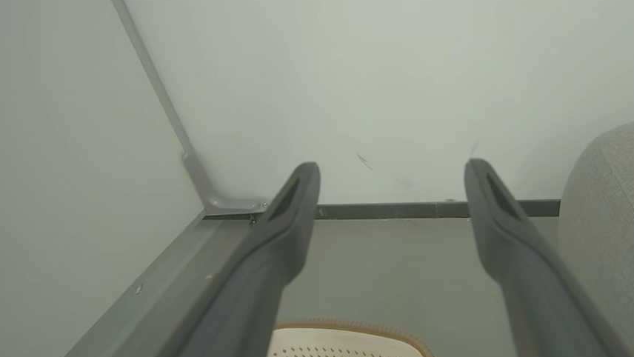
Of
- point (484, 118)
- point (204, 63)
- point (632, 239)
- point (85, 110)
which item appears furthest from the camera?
point (204, 63)

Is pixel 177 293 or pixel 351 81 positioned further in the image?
pixel 177 293

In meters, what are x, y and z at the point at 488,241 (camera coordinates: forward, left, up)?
(0.085, -0.041, -0.015)

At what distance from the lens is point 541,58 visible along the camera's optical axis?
63.0 centimetres

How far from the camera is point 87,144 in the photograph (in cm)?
84.0

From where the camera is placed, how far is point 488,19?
0.631 m

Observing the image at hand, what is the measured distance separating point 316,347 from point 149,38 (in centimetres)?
82.2

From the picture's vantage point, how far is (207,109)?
39.71 inches

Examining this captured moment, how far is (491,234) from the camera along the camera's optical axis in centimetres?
8.3

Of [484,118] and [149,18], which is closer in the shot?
[484,118]

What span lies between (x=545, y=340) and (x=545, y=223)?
84.9 cm

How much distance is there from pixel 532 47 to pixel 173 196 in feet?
3.015

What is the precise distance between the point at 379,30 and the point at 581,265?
55.0 centimetres

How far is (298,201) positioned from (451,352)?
649 millimetres

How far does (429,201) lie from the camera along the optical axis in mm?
907

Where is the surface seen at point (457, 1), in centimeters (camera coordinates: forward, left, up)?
(63.6, -25.7, 32.8)

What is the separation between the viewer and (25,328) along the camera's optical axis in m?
0.720

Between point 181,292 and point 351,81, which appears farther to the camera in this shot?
point 181,292

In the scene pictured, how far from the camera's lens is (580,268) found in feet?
1.351

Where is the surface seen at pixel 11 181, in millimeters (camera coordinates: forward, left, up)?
(714, 533, -5)

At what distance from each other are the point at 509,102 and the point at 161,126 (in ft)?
2.798

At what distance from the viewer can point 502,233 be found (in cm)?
8.0

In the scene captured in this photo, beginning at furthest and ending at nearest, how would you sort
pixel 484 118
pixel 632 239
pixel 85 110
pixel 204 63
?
1. pixel 204 63
2. pixel 85 110
3. pixel 484 118
4. pixel 632 239
